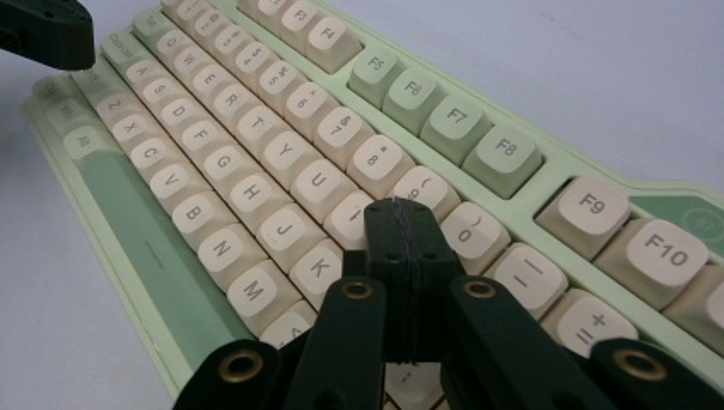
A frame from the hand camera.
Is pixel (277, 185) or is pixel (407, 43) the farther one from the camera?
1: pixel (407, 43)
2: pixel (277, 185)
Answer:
1
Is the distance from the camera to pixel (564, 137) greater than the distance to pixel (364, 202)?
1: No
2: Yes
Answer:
2
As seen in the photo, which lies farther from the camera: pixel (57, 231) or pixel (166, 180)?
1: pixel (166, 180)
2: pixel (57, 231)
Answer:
2
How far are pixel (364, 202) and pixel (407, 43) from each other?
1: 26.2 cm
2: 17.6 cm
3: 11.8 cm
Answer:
3
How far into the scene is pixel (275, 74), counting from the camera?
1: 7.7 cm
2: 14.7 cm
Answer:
2
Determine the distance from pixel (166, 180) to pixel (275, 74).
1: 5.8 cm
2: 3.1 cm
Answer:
1
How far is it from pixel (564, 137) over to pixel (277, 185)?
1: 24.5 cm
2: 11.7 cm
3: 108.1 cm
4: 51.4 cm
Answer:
2
